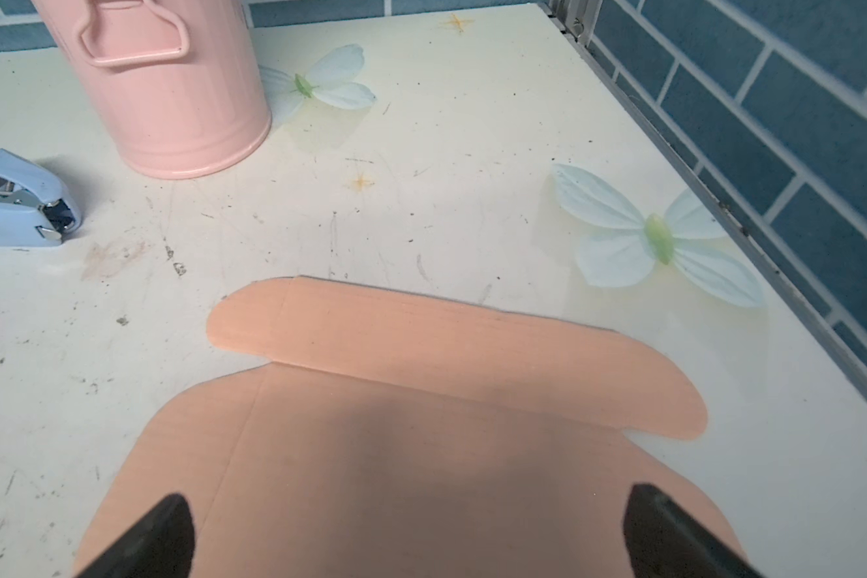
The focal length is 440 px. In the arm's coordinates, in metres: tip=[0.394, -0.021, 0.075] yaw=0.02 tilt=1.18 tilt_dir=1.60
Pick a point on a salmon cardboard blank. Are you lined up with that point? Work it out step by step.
Salmon cardboard blank: at (407, 473)
Spot straight below the gripper: (400, 565)
Error right in the picture ≈ 0.003 m
Error up in the picture ≈ 0.027 m
Picture right, in the arm's axes = (cos(yaw), sin(yaw)) = (cos(0.02), sin(0.02)) = (1.000, 0.020)
Picture up, in the arm's axes = (-sin(yaw), cos(yaw)) = (-0.020, 1.000)
Move = error right × picture right + error up × picture up = 0.003 × (1.000, 0.020) + 0.027 × (-0.020, 1.000) = (0.002, 0.027) m
New position = tip + move = (0.394, -0.021) + (0.002, 0.027) = (0.396, 0.006) m
Length of the move = √(0.002² + 0.027²) = 0.027 m
Lined up (within 0.02 m)? 0.027 ≥ 0.02, so no
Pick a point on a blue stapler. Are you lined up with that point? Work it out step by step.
Blue stapler: at (24, 212)
Spot straight below the gripper: (400, 565)
Error right in the picture ≈ -0.175 m
Error up in the picture ≈ 0.128 m
Picture right, in the arm's axes = (cos(yaw), sin(yaw)) = (cos(0.02), sin(0.02)) = (1.000, 0.020)
Picture up, in the arm's axes = (-sin(yaw), cos(yaw)) = (-0.020, 1.000)
Move = error right × picture right + error up × picture up = -0.175 × (1.000, 0.020) + 0.128 × (-0.020, 1.000) = (-0.178, 0.124) m
New position = tip + move = (0.394, -0.021) + (-0.178, 0.124) = (0.216, 0.103) m
Length of the move = √((-0.178)² + 0.124²) = 0.217 m
Lined up (within 0.02 m)? 0.217 ≥ 0.02, so no
